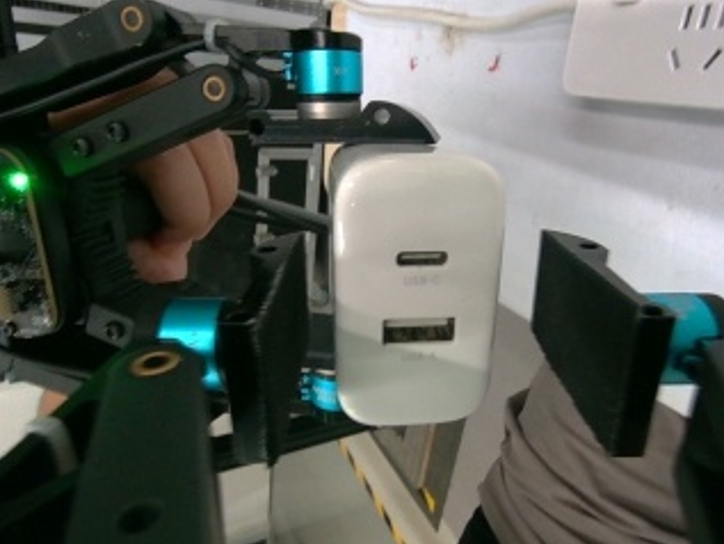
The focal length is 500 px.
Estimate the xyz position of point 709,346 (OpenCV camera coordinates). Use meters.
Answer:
(0.052, 0.011, 0.072)

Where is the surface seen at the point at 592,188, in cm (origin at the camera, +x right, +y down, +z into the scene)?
(12.0, -4.3, 25.4)

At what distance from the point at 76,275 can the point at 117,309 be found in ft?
0.05

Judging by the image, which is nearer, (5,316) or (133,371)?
(133,371)

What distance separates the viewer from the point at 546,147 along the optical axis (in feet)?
0.91

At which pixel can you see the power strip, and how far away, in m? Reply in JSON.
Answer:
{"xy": [711, 53], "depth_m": 0.173}

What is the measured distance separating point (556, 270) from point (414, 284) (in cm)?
3.0

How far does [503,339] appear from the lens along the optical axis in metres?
1.32

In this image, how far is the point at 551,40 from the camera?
26.9 cm

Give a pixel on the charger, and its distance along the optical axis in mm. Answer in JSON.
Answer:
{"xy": [416, 284], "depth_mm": 106}

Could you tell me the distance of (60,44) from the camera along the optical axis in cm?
11.6

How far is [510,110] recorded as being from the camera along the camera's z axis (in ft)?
0.99

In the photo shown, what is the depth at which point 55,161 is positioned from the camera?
0.13m

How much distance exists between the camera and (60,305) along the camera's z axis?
13.4 centimetres

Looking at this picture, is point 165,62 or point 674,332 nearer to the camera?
point 674,332

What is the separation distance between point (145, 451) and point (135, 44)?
0.311 ft

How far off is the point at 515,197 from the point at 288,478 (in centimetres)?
249.8

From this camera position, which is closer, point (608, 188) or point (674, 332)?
point (674, 332)

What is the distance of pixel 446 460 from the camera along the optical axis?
64.21 inches
